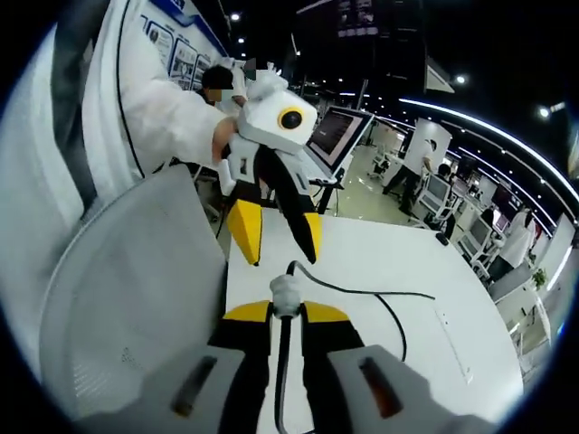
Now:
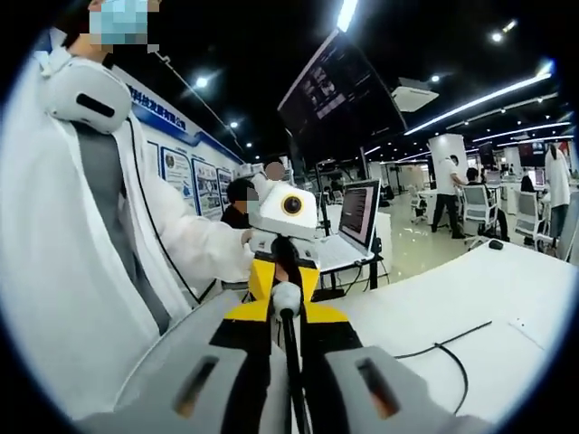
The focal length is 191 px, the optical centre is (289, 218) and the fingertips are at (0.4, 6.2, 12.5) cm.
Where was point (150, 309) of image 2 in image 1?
[75, 181]
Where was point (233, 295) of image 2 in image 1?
[185, 170]
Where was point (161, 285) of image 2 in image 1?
[99, 152]
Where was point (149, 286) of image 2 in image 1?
[83, 151]
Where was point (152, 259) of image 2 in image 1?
[100, 120]
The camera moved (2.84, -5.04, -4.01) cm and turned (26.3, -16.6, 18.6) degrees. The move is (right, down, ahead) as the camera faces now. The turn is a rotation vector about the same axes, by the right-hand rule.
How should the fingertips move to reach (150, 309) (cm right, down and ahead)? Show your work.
In image 1: (75, 181)
Lens distortion: too large to triangulate
Depth ~ 19.2 cm
Right of the camera ~ -19.5 cm
Down from the camera ~ 12.9 cm
From the fingertips = (right, down, depth) - fingertips = (-19.5, 12.9, 19.2) - (0.4, 6.2, 12.5) = (-19.9, 6.7, 6.7) cm
Between the fingers? no
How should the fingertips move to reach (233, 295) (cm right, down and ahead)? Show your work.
In image 1: (185, 170)
Lens distortion: too large to triangulate
Depth ~ 34.3 cm
Right of the camera ~ -10.9 cm
Down from the camera ~ 15.2 cm
From the fingertips = (right, down, depth) - fingertips = (-10.9, 15.2, 34.3) - (0.4, 6.2, 12.5) = (-11.3, 9.0, 21.8) cm
Between the fingers? no
